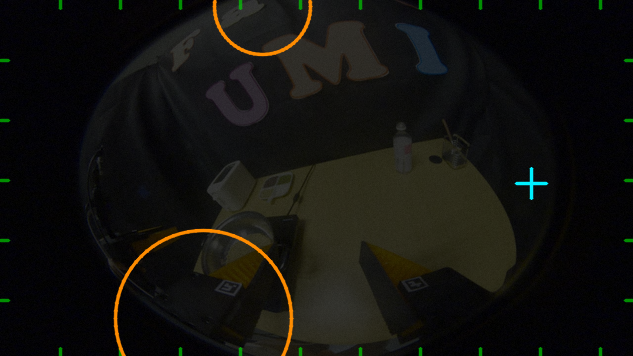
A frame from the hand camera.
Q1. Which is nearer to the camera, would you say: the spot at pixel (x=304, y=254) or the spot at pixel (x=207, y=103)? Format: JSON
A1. {"value": "spot at pixel (x=304, y=254)"}

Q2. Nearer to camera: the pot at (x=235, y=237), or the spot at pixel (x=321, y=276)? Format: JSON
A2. {"value": "spot at pixel (x=321, y=276)"}

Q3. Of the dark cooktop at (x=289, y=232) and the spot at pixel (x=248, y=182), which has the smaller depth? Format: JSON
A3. {"value": "dark cooktop at (x=289, y=232)"}

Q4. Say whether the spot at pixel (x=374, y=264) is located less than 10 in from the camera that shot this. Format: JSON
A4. {"value": true}

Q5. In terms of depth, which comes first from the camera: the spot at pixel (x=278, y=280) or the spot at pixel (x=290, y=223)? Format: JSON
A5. {"value": "spot at pixel (x=278, y=280)"}

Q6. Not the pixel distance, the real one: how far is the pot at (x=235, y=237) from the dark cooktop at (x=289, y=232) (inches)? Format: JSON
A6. {"value_in": 7.0}

